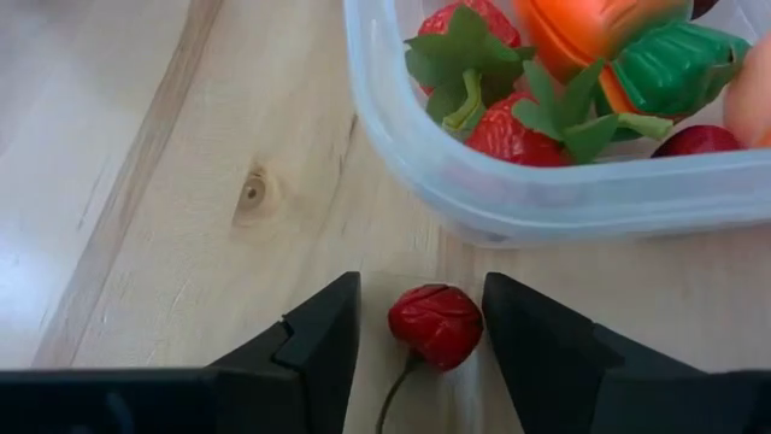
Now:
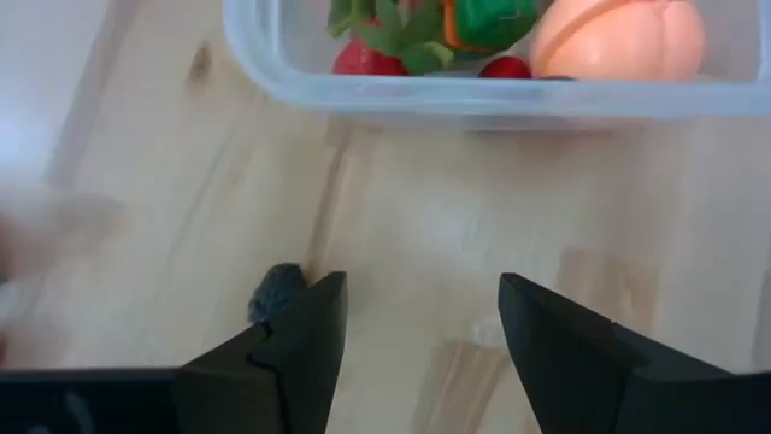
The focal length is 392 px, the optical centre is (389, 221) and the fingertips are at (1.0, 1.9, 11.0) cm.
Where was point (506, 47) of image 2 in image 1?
[696, 111]
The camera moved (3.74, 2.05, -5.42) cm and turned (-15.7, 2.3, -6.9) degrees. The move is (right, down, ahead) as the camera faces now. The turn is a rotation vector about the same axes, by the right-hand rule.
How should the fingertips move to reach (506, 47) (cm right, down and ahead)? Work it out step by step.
In image 1: (696, 111)
Lens distortion: small
Corrected for the turn = (696, 111) rotated by (15.7, -2.3, 6.9) degrees = (721, 31)
Shift in x = 721 - 506 = 215 px
Pixels from centre = 721 - 389 = 332 px
Depth = (focal length × move right - pixels from centre × move ahead) / shift = (392 × 3.74 - 332 × (-5.42)) / 215 = (1466.08 - (-1799.44)) / 215 = 3265.52 / 215 = 15.2 cm
Right of the camera = (x - centre x) × depth / focal length = (506 - 389) × 15.2 / 392 = 4.5 cm
Down from the camera = (y - centre y) × depth / focal length = (47 - 221) × 15.2 / 392 = -6.7 cm
Offset = (right, down, depth) - fingertips = (4.5, -6.7, 15.2) - (1.0, 1.9, 11.0) = (3.5, -8.6, 4.2) cm
Between the fingers? no
